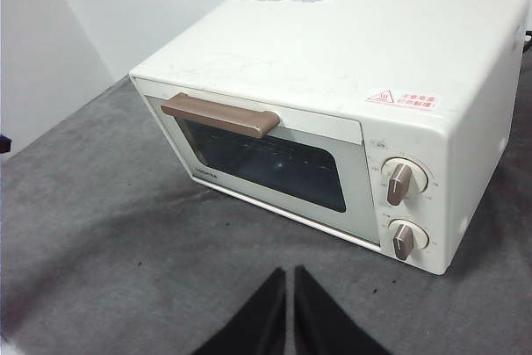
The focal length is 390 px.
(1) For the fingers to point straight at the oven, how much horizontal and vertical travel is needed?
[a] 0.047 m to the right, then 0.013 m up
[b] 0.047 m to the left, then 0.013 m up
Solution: [a]
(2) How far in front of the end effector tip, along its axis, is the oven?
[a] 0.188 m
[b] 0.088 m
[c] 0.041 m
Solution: [a]
